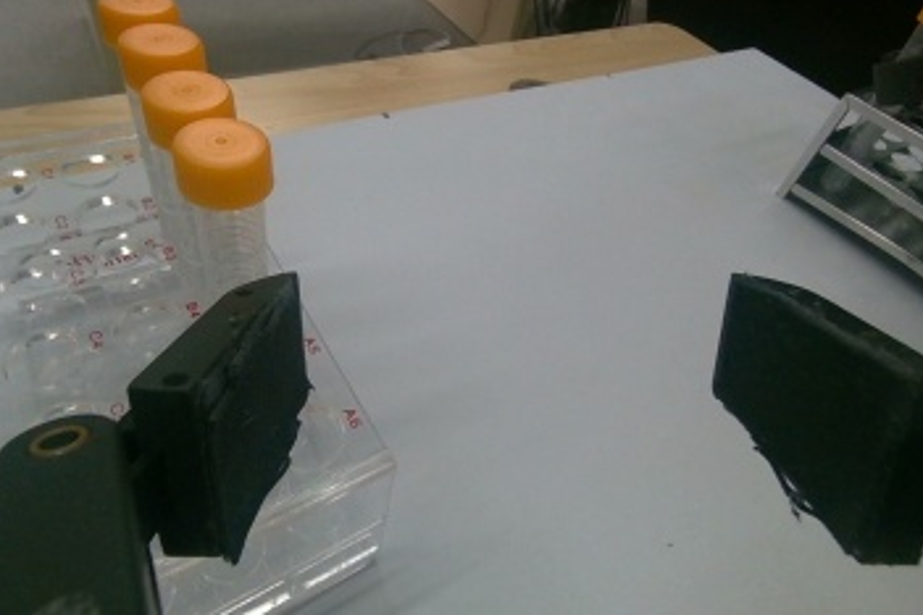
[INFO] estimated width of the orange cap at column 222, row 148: 20 millimeters
